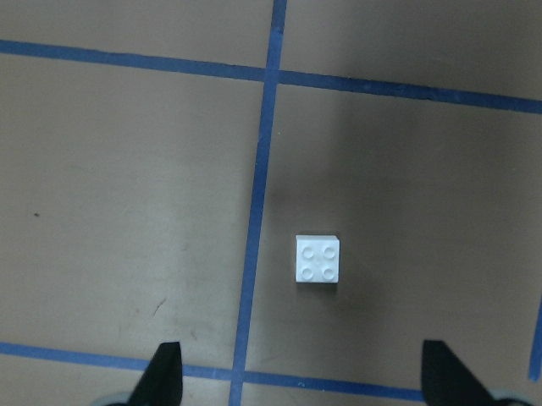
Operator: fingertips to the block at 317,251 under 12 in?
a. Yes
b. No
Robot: a
